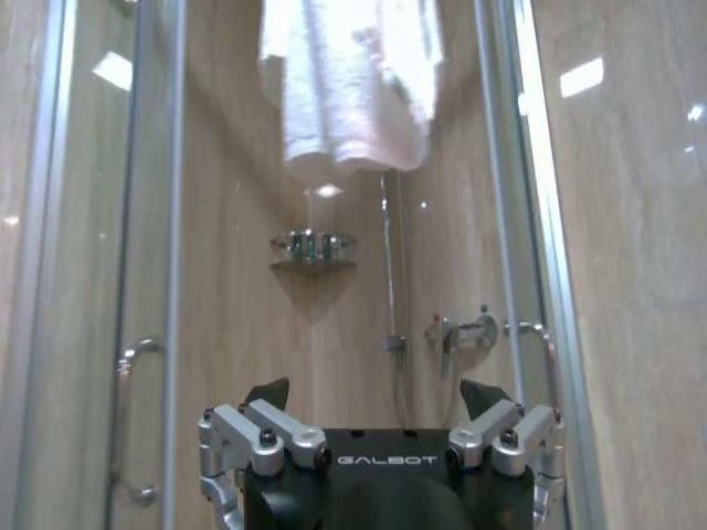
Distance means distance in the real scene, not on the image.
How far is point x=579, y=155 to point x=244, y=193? Approx. 95.7 cm.
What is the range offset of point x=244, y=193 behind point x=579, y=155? Approx. 28.0 cm.
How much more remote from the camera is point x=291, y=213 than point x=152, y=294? Approx. 88.8 cm.
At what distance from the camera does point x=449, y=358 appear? Approx. 100.2 cm.
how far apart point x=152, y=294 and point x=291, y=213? Approx. 90.5 cm.
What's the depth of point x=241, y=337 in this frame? Approx. 109.4 cm.
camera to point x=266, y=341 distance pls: Approx. 117.7 cm.
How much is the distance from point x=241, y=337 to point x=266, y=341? Approx. 10.2 cm.
